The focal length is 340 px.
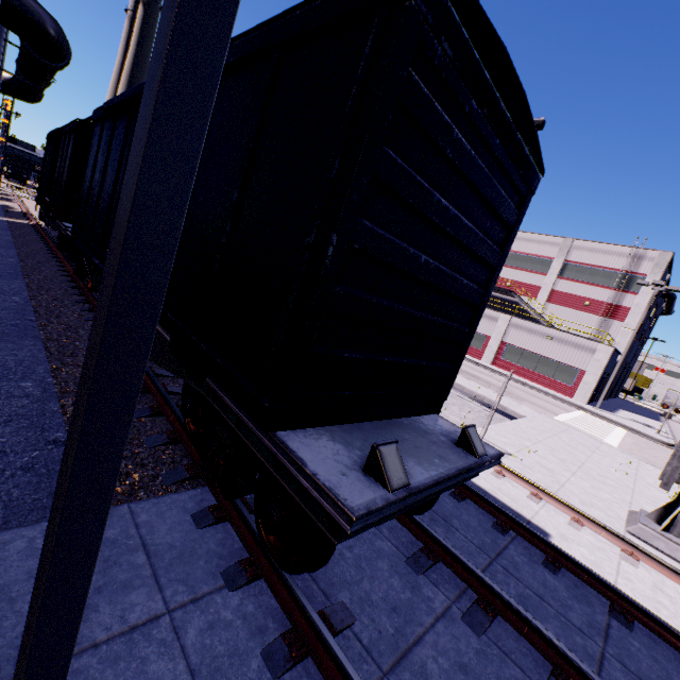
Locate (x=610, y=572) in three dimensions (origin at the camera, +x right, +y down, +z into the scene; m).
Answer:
(4.14, 3.56, 5.21)

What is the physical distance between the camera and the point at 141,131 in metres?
1.17

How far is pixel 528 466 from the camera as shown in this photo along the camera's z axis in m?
8.49

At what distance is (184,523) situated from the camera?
344 cm

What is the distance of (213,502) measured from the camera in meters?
3.84

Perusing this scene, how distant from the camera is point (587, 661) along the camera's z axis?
3.48 meters

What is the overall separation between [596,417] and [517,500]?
894 inches

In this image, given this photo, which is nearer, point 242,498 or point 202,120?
point 202,120

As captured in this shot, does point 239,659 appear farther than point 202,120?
Yes

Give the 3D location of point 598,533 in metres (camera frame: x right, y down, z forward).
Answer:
(4.79, 3.59, 6.30)

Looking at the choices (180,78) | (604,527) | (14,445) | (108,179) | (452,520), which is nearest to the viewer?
(180,78)

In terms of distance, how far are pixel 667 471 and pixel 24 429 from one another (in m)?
10.6

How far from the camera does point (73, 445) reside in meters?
1.34

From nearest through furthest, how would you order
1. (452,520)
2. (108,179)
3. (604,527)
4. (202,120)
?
(202,120) < (452,520) < (604,527) < (108,179)

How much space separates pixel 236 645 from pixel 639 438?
27.2m

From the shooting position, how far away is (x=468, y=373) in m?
23.1

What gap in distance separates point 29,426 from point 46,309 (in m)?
5.15

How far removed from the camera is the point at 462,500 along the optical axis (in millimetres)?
5746

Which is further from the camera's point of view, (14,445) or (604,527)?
(604,527)

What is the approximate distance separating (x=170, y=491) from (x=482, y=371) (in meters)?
26.9

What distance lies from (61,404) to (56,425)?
0.57m

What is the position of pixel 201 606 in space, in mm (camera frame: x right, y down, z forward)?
(-1114, 2139, 2732)

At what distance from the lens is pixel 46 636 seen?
59.6 inches
